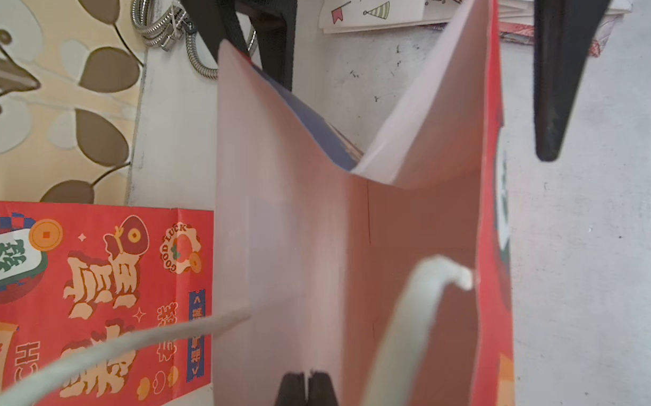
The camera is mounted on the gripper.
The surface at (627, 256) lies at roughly 27.6 centimeters from the camera.
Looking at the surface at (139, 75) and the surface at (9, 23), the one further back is the surface at (139, 75).
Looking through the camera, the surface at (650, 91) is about 27.3 centimeters away.
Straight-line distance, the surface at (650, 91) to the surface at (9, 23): 67.7 centimeters.
